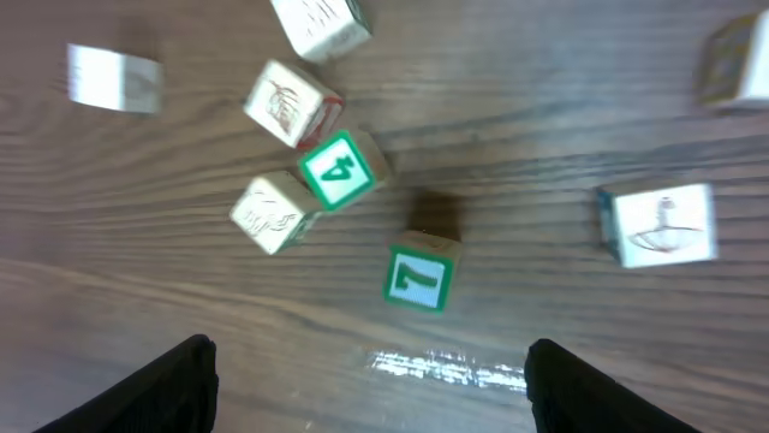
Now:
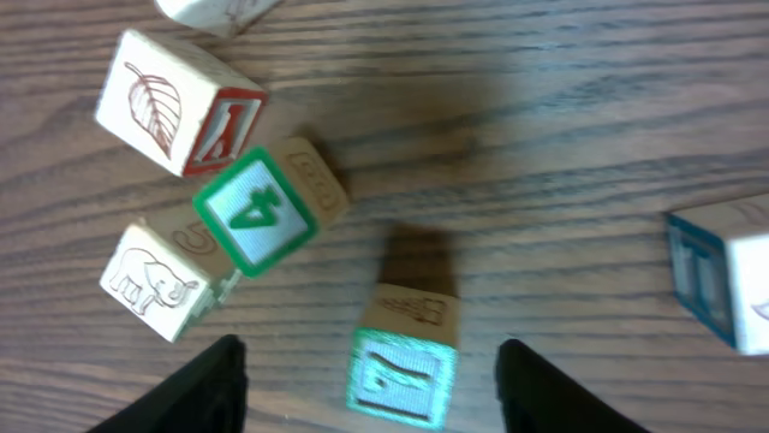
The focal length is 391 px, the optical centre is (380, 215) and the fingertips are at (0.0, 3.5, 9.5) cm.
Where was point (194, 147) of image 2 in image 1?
[304, 130]
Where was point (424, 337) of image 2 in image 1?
[435, 255]
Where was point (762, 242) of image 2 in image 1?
[637, 197]
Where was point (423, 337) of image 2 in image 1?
[434, 255]
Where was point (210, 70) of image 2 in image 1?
[317, 86]
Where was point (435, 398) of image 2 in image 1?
[439, 294]
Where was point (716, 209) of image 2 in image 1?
[624, 185]
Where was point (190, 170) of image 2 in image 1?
[299, 144]
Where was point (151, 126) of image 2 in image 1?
[280, 117]
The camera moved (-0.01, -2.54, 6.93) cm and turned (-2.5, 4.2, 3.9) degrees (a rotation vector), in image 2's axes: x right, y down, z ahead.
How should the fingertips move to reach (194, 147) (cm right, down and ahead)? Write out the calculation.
In image 1: (304, 130)
Lens distortion: small
Corrected for the turn = (304, 130) rotated by (2.5, -4.2, -3.9) degrees = (266, 117)
Disparity in x = 266 - 194 = 72 px
Pixels from centre = 266 - 380 = -114 px
Depth = (focal length * move right - pixels from centre * move ahead) / disparity = (391 * (-0.01) - (-114) * 6.93) / 72 = (-3.91 - (-790.02)) / 72 = 786.11 / 72 = 10.9 cm
Right of the camera = (x - centre x) * depth / focal length = (194 - 380) * 10.9 / 391 = -5.2 cm
Down from the camera = (y - centre y) * depth / focal length = (147 - 215) * 10.9 / 391 = -1.9 cm
From the fingertips = (right, down, depth) - fingertips = (-5.2, -1.9, 10.9) - (0.0, 3.5, 9.5) = (-5.2, -5.4, 1.4) cm
Would the fingertips close on that exact spot? no
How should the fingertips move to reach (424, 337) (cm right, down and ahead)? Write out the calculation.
In image 1: (435, 255)
Lens distortion: small
Corrected for the turn = (435, 255) rotated by (2.5, -4.2, -3.9) degrees = (408, 235)
Disparity in y = 235 - 337 = -102 px
Pixels from centre = 235 - 215 = 20 px
Depth = (focal length * move down - pixels from centre * move ahead) / disparity = (391 * (-2.54) - 20 * 6.93) / (-102) = (-993.14 - 138.6) / (-102) = -1131.74 / (-102) = 11.1 cm
Right of the camera = (x - centre x) * depth / focal length = (424 - 380) * 11.1 / 391 = 1.2 cm
Down from the camera = (y - centre y) * depth / focal length = (337 - 215) * 11.1 / 391 = 3.5 cm
From the fingertips = (right, down, depth) - fingertips = (1.2, 3.5, 11.1) - (0.0, 3.5, 9.5) = (1.2, 0.0, 1.6) cm
Would the fingertips close on that exact spot? maybe
